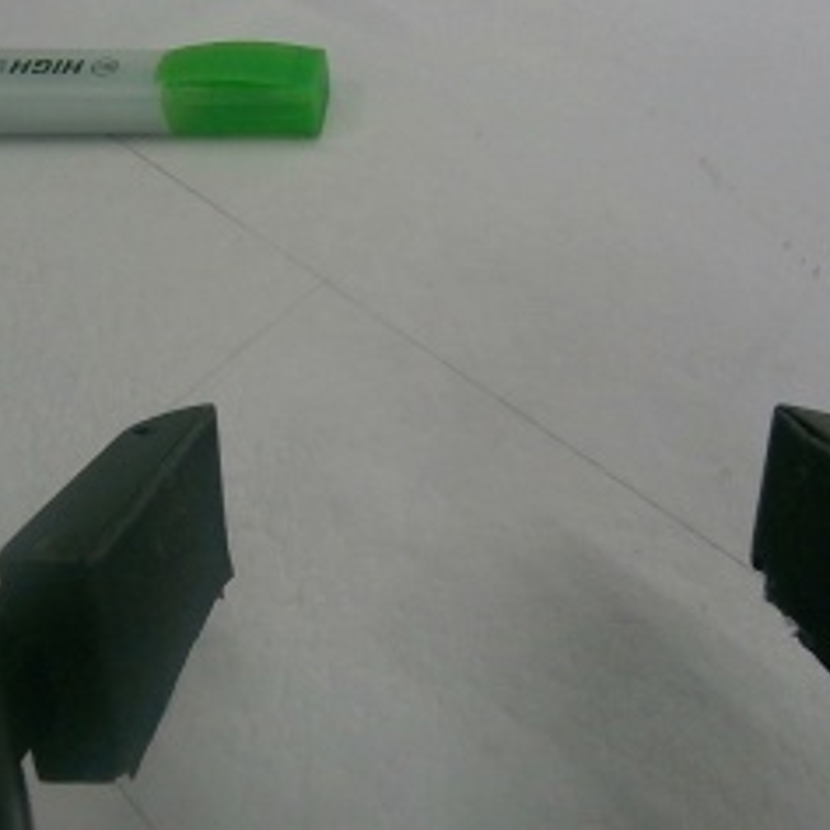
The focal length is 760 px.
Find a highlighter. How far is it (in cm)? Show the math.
Position in the image: (215, 89)
Edge pixels: (94, 50), (94, 131)
Apparent span = 131 - 50 = 81 px
Physical span ≈ 2.2 cm
Depth = focal length × physical span / apparent span = 760 × 2.2 / 81 = 20.6 cm
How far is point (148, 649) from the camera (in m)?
0.075
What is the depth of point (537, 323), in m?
0.164
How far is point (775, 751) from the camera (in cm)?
11.9
